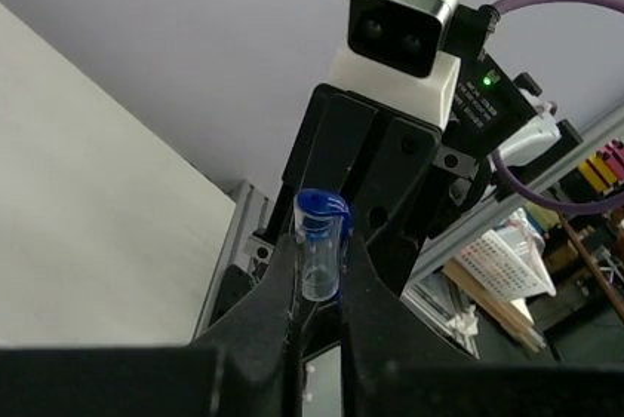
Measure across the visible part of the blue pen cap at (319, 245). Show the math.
Actual size ≈ 1.0 cm
Opposite edges: (300, 245), (344, 245)
Size in the image = 344 − 300 = 44 px
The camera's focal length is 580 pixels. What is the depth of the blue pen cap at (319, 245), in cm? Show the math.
Distance from the camera = focal length × actual size / size in the image = 580 × 1.0 / 44 = 13.2 cm
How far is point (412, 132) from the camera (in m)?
0.243
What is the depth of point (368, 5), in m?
0.238
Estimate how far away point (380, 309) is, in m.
0.094
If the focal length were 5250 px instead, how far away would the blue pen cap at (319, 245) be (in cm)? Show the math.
Distance from the camera = focal length × actual size / size in the image = 5250 × 1.0 / 44 = 119.3 cm
